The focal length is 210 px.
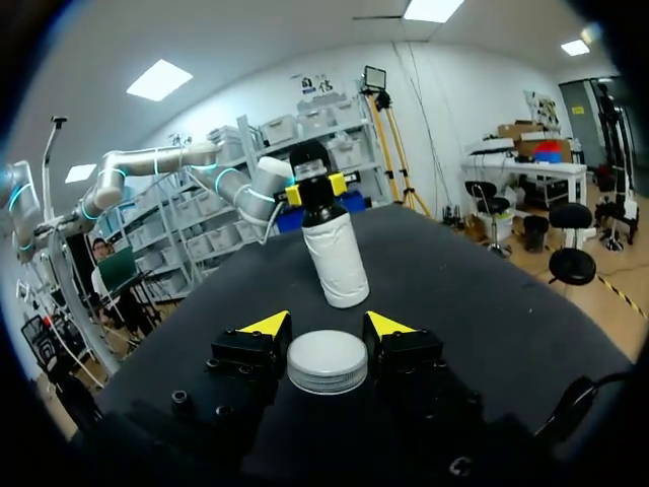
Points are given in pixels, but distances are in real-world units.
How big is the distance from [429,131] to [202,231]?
115.15 inches

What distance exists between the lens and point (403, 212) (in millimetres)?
691

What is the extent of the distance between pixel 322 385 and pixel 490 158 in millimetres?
2285

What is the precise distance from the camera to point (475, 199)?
1.392 m

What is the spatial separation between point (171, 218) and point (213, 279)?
6.525ft

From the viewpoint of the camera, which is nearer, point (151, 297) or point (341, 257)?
point (341, 257)

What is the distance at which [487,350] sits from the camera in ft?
0.459

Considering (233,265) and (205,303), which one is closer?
(205,303)

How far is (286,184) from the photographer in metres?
0.480

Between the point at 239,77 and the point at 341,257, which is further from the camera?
the point at 239,77

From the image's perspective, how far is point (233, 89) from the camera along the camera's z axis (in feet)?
6.593

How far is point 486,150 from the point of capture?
1.593 metres

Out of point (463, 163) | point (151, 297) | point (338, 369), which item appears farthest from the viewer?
point (151, 297)

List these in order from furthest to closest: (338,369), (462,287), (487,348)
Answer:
(462,287), (487,348), (338,369)

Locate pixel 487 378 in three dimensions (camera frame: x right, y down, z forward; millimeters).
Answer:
(131, 113, 115)

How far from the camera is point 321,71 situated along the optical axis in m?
1.954

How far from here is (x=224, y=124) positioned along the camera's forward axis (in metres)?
2.166

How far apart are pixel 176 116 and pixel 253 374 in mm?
3505

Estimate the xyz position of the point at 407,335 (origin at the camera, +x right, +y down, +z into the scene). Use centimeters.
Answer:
(3.5, 4.1, 8.6)

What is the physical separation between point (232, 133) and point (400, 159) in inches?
67.83

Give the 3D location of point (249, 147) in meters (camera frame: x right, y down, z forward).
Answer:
(-0.746, -0.897, 1.742)

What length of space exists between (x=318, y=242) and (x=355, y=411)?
19.0 centimetres

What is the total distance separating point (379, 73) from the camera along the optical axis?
4.683 ft
